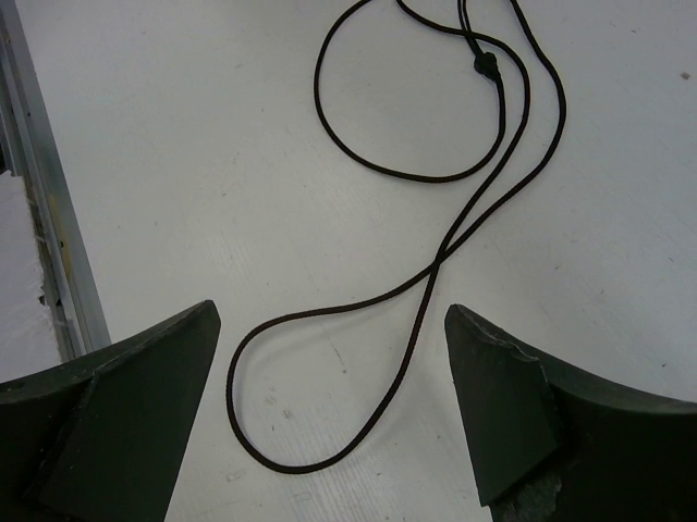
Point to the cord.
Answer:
(436, 262)

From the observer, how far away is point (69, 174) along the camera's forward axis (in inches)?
16.39

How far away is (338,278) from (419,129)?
14.0 centimetres

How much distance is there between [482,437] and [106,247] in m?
0.367

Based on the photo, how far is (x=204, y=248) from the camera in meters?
0.350

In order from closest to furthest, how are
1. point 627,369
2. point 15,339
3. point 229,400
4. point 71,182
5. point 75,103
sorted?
point 627,369
point 229,400
point 15,339
point 71,182
point 75,103

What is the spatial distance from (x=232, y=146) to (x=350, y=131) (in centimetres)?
10.8

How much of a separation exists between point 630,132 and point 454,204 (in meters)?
0.137

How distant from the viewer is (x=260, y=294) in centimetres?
32.4

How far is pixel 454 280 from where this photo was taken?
0.295m

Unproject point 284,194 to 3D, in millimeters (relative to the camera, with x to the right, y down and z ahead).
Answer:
(-53, -60, 351)

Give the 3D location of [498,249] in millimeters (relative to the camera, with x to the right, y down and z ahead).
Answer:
(104, -12, 296)

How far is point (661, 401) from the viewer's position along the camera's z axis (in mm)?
71

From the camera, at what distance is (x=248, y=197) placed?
0.358 m

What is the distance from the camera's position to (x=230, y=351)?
0.313 metres

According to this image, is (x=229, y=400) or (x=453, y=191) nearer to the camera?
(x=229, y=400)

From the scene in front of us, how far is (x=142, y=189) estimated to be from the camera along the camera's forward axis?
0.388 meters
